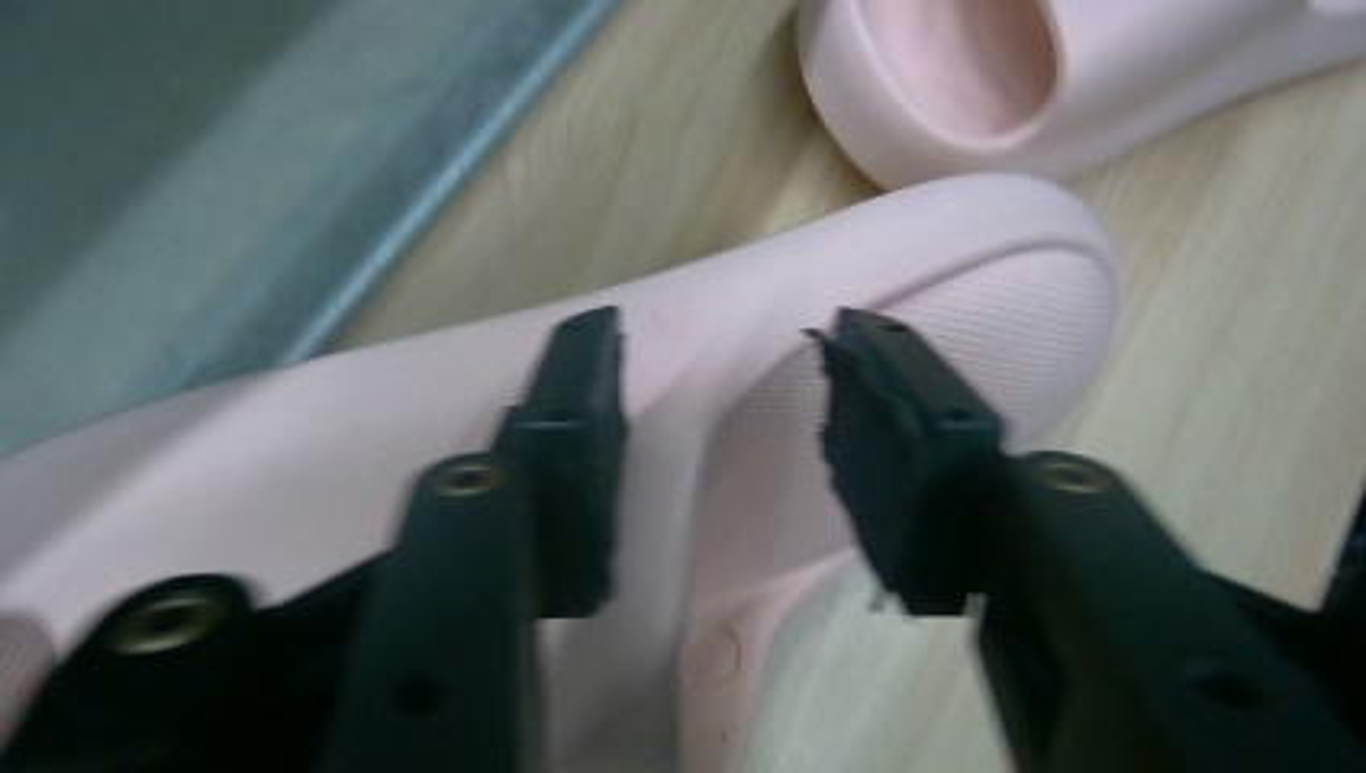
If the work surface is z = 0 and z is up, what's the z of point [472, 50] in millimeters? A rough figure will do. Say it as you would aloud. zero millimetres
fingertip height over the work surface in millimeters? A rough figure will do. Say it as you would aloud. one hundred two millimetres
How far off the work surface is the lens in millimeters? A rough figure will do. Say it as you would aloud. two hundred five millimetres
